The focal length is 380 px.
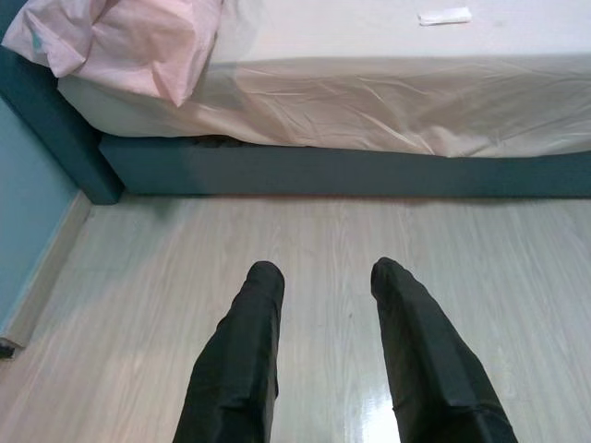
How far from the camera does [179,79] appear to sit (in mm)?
665

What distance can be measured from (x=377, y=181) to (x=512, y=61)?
379mm

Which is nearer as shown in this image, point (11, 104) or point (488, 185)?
point (11, 104)

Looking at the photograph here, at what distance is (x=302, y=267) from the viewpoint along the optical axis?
35.77 inches

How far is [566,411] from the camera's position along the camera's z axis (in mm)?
696

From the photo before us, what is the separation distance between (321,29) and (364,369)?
688mm

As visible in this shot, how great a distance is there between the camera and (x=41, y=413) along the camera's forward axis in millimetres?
753

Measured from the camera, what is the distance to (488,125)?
2.564 feet

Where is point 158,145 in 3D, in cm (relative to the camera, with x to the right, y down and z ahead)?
(-32.9, -17.0, 87.4)

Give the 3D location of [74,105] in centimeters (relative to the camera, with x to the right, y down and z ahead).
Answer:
(-48.3, -24.1, 80.2)

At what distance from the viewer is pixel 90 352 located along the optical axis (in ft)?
2.68

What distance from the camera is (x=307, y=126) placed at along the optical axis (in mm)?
802

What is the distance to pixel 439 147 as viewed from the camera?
32.23 inches

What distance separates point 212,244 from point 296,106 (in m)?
0.41

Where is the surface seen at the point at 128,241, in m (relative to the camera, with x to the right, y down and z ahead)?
(-0.444, 0.059, 0.975)

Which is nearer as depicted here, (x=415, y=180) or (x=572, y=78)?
(x=572, y=78)

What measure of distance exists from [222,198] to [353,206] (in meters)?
0.36

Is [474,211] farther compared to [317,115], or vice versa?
[474,211]

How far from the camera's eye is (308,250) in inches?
36.90

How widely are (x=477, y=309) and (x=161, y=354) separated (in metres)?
0.69

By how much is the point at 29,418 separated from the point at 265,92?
2.635 feet
